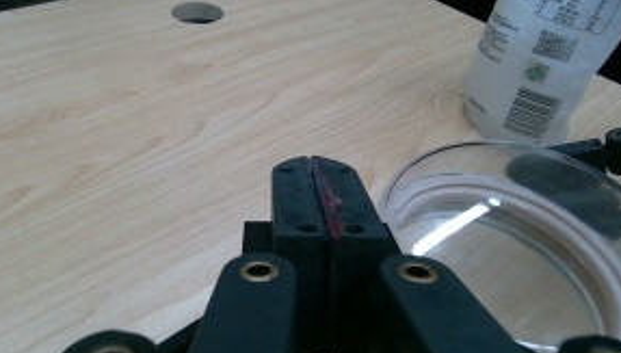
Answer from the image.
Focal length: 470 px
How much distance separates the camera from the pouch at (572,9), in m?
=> 0.281 m
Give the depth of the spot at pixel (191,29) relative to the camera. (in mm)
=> 410 mm
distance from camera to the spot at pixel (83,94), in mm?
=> 319 mm
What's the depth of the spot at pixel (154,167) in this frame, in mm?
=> 276 mm
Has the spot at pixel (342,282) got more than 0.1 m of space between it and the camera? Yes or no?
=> no
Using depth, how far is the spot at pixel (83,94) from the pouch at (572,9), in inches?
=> 12.4 in
